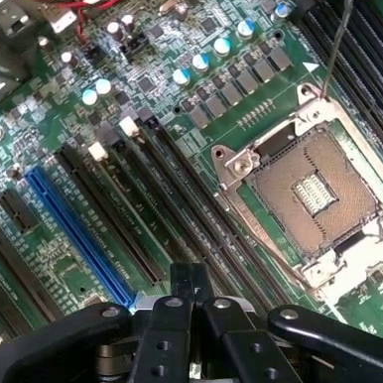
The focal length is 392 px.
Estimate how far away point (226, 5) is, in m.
0.208
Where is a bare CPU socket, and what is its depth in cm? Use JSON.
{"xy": [318, 192], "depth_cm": 20.9}
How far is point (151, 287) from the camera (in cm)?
21.8
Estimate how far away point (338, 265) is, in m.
0.205
